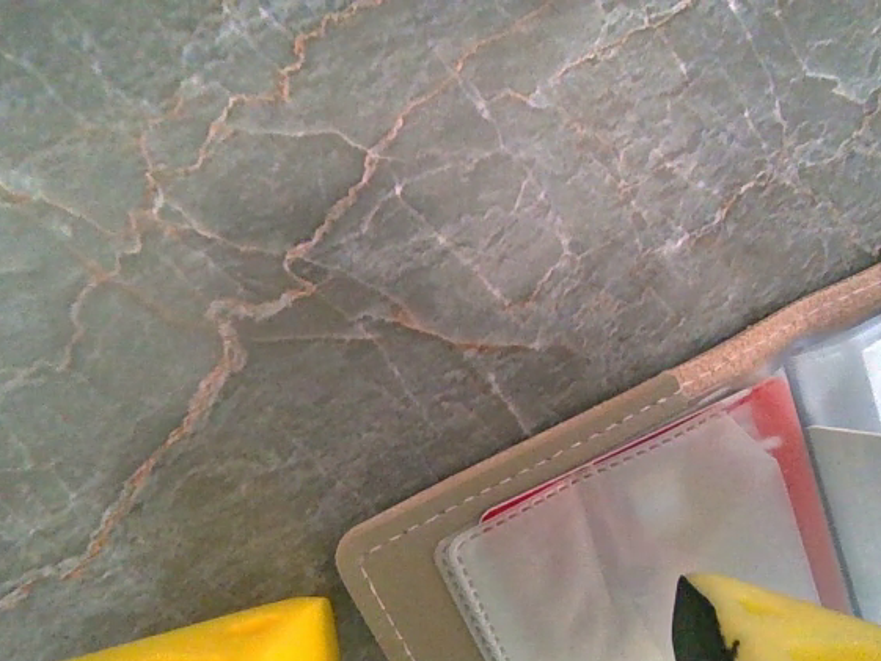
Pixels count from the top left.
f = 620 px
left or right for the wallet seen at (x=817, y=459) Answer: The answer is right.
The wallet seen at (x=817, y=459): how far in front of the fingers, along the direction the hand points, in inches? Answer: About 0.7 in along the axis.
